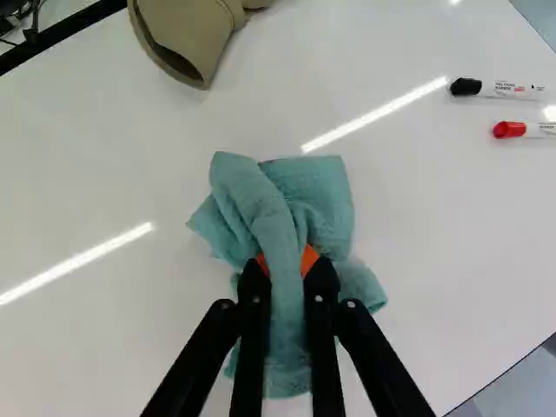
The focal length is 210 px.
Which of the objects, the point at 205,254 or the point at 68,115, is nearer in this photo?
the point at 205,254

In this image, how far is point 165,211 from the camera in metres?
0.222

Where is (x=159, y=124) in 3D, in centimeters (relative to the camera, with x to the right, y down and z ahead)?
(-14.8, -10.8, 24.0)

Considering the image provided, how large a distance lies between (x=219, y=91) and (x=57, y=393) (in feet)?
1.191

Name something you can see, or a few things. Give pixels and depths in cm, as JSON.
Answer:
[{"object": "red-capped marker", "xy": [521, 129], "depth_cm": 21.7}, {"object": "beige cap", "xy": [187, 40], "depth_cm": 21.7}, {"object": "black-capped marker", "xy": [495, 88], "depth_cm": 22.8}]

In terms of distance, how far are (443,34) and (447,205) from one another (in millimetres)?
226

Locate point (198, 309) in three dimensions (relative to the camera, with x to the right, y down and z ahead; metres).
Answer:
(-0.087, 0.093, 0.206)

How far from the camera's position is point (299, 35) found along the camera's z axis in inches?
10.14

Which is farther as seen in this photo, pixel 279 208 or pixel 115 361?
pixel 115 361

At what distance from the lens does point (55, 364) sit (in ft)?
0.646

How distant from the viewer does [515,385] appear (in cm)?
19.3

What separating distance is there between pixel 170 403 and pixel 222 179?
4.75 inches

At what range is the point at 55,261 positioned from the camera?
0.214m

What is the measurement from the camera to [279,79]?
9.75 inches

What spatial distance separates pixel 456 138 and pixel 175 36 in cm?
33.1

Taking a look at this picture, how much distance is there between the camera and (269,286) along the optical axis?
0.384 ft

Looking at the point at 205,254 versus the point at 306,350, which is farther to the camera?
the point at 205,254

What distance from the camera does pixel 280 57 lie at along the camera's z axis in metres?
0.252
